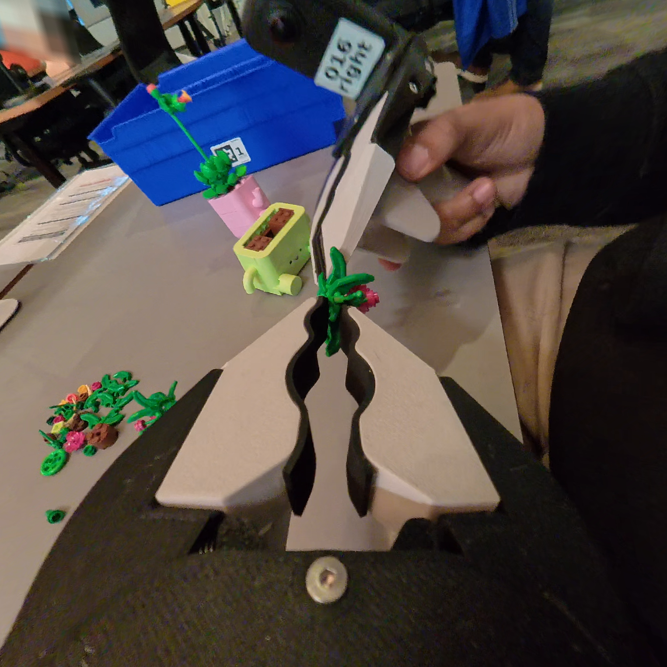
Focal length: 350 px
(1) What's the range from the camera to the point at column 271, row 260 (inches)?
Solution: roughly 10.6 inches
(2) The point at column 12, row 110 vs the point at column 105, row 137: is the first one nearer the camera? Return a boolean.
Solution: false
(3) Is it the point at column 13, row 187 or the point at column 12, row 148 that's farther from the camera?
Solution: the point at column 13, row 187
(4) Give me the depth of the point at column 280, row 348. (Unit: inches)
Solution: roughly 4.1 inches
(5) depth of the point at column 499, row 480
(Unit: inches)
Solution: roughly 2.7 inches
